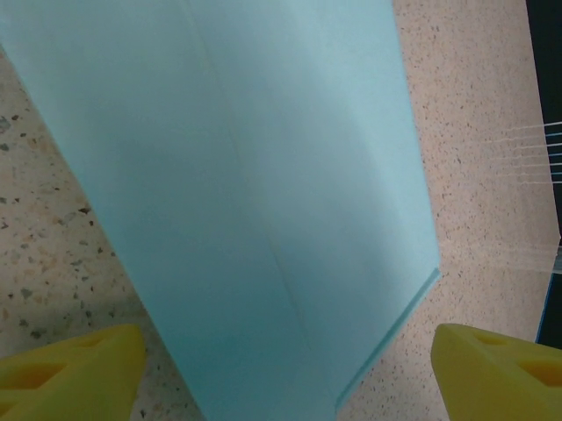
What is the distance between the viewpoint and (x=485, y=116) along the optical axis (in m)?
0.340

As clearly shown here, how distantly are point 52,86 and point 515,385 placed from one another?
0.441 feet

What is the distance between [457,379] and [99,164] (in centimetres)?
11.7

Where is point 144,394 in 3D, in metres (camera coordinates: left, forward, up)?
(0.049, 0.121, -0.064)

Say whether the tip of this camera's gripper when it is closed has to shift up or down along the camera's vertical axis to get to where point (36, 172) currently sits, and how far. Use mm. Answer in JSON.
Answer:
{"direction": "up", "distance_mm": 47}

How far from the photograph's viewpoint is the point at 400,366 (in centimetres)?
24.3

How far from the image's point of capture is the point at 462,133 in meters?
0.302

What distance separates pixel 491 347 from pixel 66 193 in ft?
0.392

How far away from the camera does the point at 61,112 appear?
101mm

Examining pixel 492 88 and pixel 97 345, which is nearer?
pixel 97 345

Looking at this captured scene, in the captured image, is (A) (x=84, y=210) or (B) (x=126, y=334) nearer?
(B) (x=126, y=334)

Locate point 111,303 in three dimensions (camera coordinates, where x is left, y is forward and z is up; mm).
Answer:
(56, 112, -29)

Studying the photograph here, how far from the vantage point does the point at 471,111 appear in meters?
0.314

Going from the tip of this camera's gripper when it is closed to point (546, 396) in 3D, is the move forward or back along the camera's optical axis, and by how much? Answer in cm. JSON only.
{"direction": "back", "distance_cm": 3.6}

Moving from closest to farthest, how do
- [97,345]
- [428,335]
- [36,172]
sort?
1. [97,345]
2. [36,172]
3. [428,335]

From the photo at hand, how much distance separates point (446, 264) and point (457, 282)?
0.099ft

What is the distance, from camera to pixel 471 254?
0.327 metres

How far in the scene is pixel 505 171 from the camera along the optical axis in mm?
389

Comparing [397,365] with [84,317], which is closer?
[84,317]

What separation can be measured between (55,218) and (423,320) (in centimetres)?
25.3

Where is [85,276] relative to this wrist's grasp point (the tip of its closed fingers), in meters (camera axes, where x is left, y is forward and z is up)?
(0.063, 0.014, 0.015)

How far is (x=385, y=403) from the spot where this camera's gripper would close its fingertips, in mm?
180

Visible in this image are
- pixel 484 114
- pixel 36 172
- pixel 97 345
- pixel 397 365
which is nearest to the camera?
pixel 97 345

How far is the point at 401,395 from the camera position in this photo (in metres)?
0.245

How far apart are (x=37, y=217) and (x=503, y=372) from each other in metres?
0.121

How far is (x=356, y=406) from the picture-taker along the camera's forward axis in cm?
20.8

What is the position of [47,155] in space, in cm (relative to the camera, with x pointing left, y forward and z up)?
(6.8, 9.9, 1.7)
